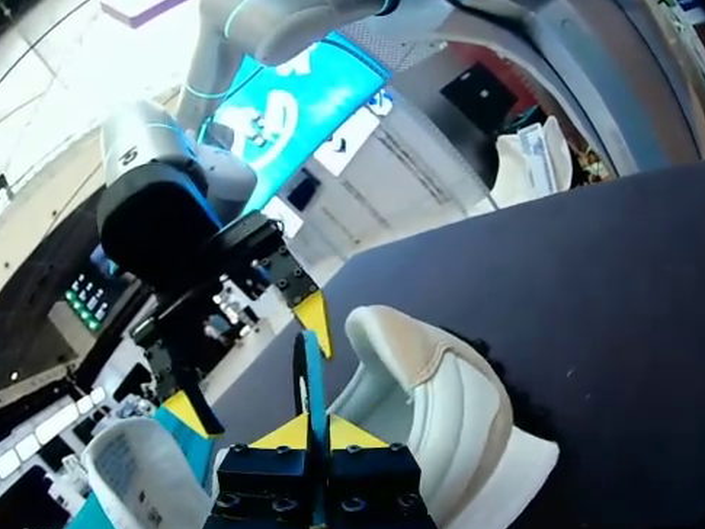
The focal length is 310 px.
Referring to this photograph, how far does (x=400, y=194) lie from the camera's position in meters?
4.263

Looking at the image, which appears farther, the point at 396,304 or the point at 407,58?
the point at 407,58

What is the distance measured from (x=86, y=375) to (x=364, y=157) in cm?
733.0

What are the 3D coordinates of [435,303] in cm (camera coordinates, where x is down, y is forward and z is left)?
(4.5, 36.0, -10.0)

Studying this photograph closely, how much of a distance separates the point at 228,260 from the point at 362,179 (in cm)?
449.8

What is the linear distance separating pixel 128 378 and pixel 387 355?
7489 mm

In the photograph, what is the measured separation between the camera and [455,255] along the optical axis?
426 millimetres

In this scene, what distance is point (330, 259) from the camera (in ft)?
16.896

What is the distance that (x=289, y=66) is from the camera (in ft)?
4.195

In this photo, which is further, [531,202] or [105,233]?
[531,202]

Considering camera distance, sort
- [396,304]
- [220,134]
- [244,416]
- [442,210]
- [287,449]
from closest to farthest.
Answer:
[287,449] < [396,304] < [244,416] < [220,134] < [442,210]

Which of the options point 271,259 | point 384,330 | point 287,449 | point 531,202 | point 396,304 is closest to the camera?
point 287,449

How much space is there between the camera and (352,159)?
4.291 metres

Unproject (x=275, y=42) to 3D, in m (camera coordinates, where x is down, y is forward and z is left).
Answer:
(-0.309, 0.333, 0.094)

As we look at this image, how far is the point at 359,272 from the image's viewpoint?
30.98 inches

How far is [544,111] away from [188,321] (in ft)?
7.682

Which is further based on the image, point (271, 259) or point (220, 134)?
point (220, 134)

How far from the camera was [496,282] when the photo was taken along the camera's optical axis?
292 millimetres

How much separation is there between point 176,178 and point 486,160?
1903mm

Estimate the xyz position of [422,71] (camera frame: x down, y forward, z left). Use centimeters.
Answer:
(-118.4, 158.7, -45.2)

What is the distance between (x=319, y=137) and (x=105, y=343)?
22.353ft

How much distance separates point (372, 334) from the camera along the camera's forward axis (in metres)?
0.116

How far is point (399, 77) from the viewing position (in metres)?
1.607
